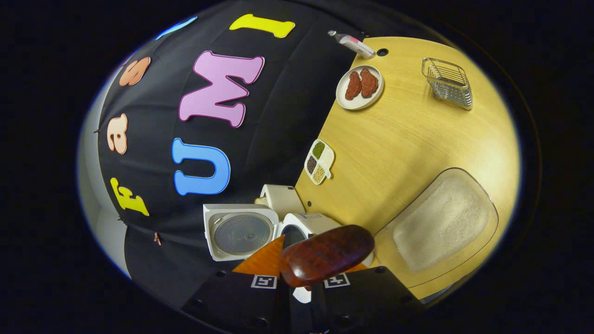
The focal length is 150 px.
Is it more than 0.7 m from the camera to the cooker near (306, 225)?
No.
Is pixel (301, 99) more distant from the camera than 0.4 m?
Yes.
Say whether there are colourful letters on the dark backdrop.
Yes, there are colourful letters on the dark backdrop.
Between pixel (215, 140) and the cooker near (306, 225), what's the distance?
Approximately 0.546 m.
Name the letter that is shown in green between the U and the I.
It's an M, but it's purple.
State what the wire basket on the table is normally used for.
Holding or draining food
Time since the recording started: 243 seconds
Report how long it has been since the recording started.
243 seconds
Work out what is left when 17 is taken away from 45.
Taking 17 away from 45 leaves 28.
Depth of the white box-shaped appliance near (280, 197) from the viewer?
Approximately 0.624 m.
